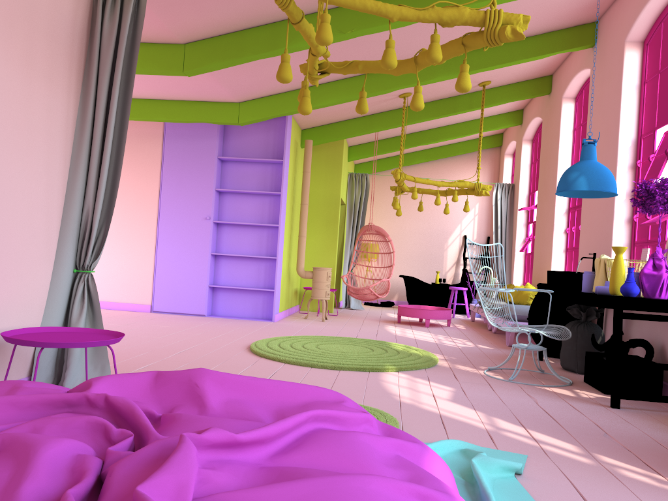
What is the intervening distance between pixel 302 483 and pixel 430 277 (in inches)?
488

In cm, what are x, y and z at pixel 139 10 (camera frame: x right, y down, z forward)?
(-131, -166, 389)

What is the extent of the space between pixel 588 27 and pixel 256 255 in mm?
5354

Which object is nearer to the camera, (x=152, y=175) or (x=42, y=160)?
(x=42, y=160)

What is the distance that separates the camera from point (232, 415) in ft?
6.59

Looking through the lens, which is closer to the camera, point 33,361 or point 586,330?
point 33,361

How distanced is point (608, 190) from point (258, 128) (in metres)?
5.21

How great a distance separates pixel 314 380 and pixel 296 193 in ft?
17.7

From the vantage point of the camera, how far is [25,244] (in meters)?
3.39

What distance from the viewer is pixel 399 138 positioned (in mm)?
11425

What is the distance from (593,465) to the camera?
2901mm

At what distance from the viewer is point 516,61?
7283 mm

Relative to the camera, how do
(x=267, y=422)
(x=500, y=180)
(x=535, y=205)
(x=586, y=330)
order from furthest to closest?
1. (x=500, y=180)
2. (x=535, y=205)
3. (x=586, y=330)
4. (x=267, y=422)

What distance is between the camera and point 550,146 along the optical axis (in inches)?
356

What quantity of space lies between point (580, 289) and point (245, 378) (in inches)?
175

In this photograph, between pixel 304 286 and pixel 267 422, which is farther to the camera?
pixel 304 286

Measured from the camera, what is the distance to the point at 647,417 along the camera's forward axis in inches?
157

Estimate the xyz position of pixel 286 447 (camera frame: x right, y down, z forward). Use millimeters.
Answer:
(-139, 554, 1682)

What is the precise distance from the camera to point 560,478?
2676 millimetres

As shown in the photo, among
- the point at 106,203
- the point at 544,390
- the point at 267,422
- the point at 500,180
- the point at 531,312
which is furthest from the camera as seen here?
the point at 500,180

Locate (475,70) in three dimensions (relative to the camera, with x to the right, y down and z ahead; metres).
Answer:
(1.79, -2.36, 7.31)

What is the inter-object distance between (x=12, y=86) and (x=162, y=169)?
5.41m

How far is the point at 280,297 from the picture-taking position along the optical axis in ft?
28.4
